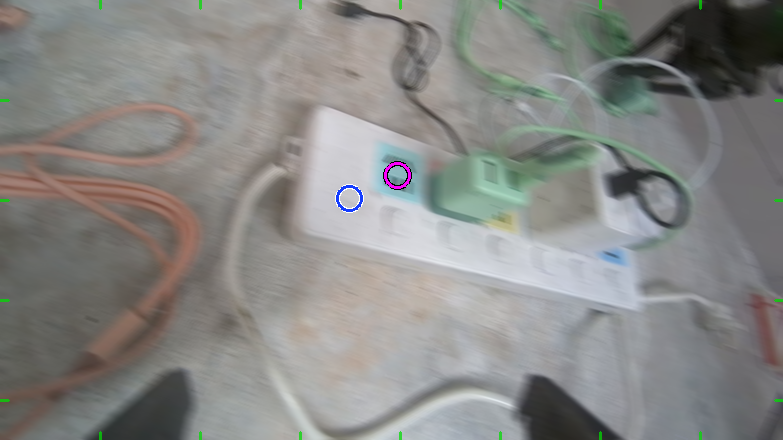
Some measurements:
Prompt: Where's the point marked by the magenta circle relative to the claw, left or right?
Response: right

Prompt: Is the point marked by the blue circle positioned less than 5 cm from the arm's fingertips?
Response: no

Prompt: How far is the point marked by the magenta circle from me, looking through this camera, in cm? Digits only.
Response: 23.2

